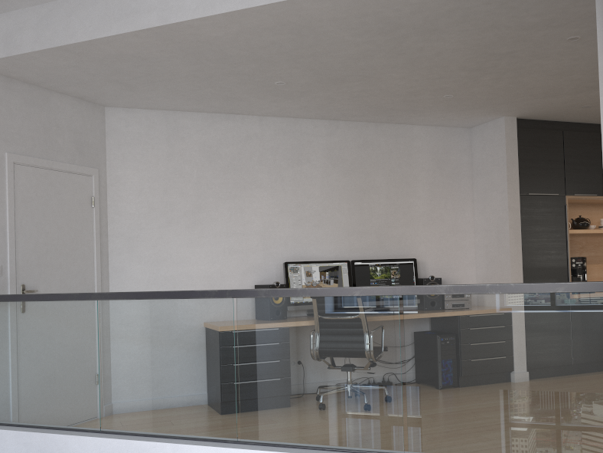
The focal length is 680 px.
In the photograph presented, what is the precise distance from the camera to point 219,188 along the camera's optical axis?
642 cm

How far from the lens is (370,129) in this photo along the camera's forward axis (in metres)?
7.02

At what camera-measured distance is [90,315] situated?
4.43 metres

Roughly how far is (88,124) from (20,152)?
811mm

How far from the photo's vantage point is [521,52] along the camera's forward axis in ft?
15.9

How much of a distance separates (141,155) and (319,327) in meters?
3.12

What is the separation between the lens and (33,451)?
446 centimetres

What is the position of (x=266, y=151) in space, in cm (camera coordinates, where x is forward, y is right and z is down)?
(661, -33, -72)

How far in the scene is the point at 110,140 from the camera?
611 cm

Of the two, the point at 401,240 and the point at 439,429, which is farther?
the point at 401,240

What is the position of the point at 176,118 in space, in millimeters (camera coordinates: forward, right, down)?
(6329, -1148, -990)

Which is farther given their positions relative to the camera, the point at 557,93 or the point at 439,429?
the point at 557,93

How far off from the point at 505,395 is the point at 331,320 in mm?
999

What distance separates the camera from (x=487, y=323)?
3384 mm

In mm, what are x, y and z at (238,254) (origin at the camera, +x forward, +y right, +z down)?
(6440, -596, 262)

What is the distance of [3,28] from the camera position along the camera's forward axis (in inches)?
186

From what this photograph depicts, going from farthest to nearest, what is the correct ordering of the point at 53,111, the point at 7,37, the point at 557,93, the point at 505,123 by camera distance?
the point at 505,123 → the point at 557,93 → the point at 53,111 → the point at 7,37

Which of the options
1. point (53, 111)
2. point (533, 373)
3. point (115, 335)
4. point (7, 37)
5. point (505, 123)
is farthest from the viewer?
point (505, 123)

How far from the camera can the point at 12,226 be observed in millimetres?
5093

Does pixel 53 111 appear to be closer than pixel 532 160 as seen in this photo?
Yes

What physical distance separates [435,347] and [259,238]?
3267mm

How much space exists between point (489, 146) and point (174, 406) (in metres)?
4.51

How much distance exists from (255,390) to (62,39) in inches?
101
